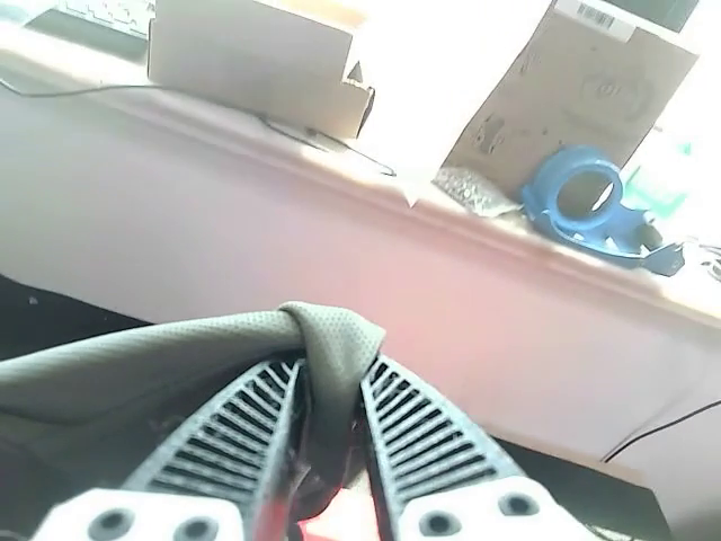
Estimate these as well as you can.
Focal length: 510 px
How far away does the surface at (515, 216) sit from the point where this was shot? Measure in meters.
About 0.493 m
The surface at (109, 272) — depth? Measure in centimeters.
About 55.9 cm
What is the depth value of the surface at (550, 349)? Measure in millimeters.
About 548 mm
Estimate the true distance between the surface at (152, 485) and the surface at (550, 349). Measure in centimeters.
About 52.9 cm
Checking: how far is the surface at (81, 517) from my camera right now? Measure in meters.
About 0.071 m
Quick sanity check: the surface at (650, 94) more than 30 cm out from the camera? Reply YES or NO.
YES
